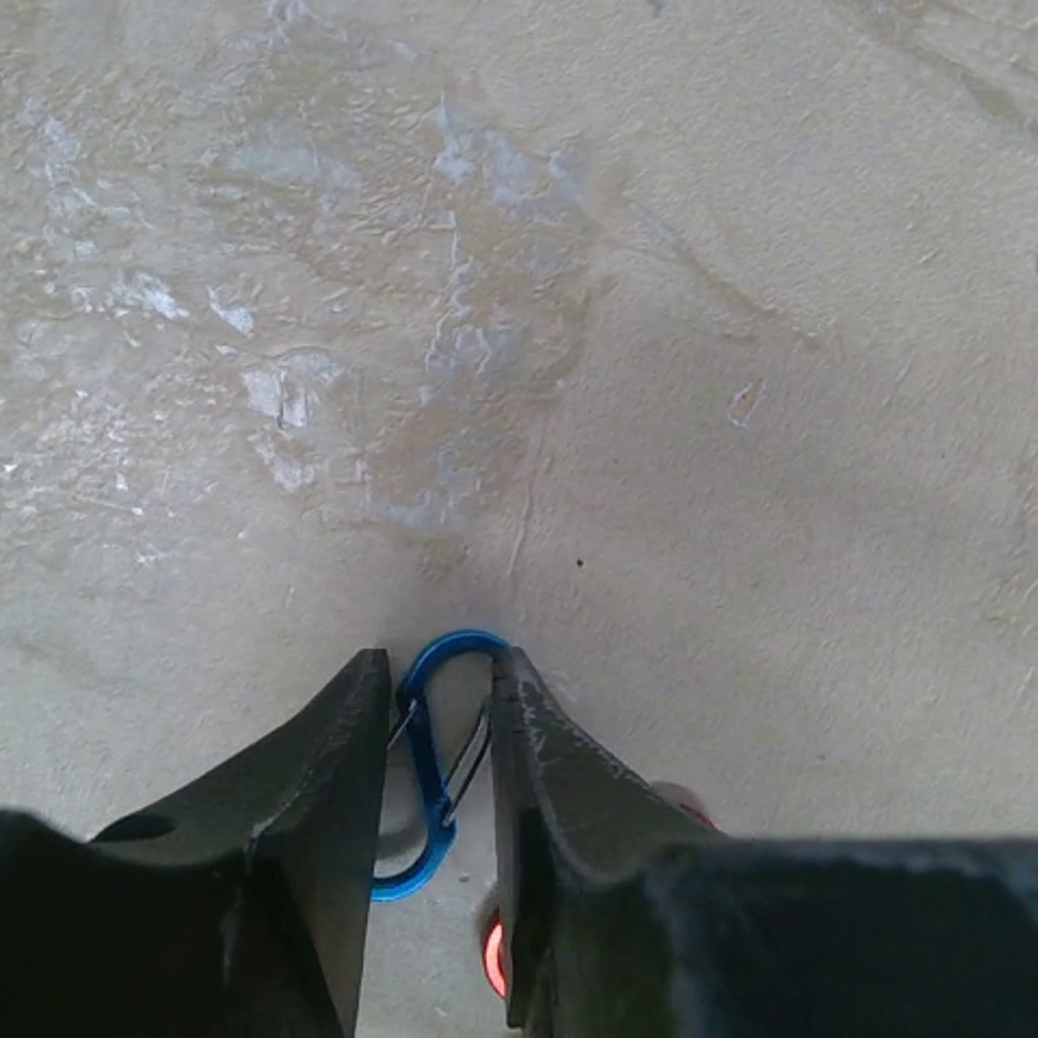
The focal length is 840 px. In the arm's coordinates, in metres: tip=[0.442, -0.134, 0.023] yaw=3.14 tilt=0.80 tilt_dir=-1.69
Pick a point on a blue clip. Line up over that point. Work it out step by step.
Blue clip: at (435, 788)
Spot straight below the gripper: (437, 661)
Error right in the picture ≈ 0.000 m
Error up in the picture ≈ -0.024 m
Picture right, in the arm's axes = (cos(yaw), sin(yaw)) = (cos(3.14), sin(3.14)) = (-1.000, 0.002)
Picture up, in the arm's axes = (-sin(yaw), cos(yaw)) = (-0.002, -1.000)
Move = error right × picture right + error up × picture up = 0.000 × (-1.000, 0.002) + (-0.024) × (-0.002, -1.000) = (0.000, 0.024) m
Goal = tip + move = (0.442, -0.134) + (0.000, 0.024) = (0.442, -0.110) m
Length of the move = √(0.000² + 0.024²) = 0.024 m
Lined up before moving (within 0.02 m)? 0.024 ≥ 0.02, so no
